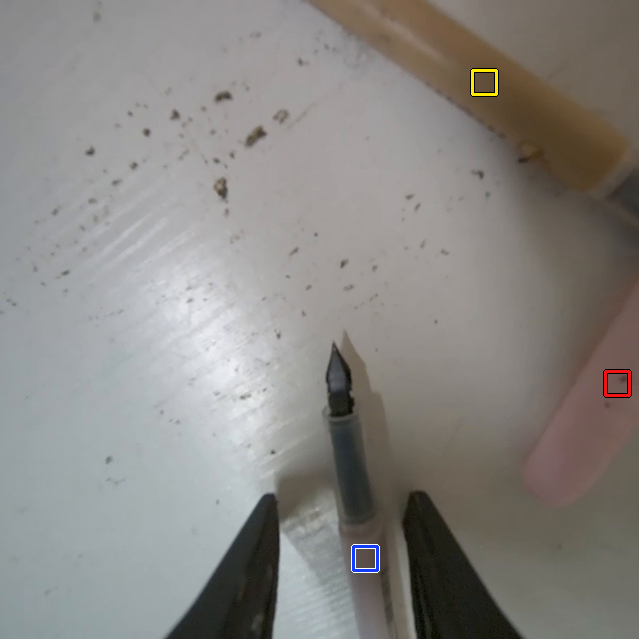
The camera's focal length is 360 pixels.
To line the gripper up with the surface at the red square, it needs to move 66 mm right.
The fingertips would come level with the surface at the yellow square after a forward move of 21 mm.
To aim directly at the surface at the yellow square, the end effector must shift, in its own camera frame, up.
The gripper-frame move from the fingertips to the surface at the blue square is 7 mm right, 10 mm down and 5 mm back.
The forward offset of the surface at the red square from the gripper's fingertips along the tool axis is 7 mm.
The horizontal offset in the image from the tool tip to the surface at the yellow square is 29 mm right.
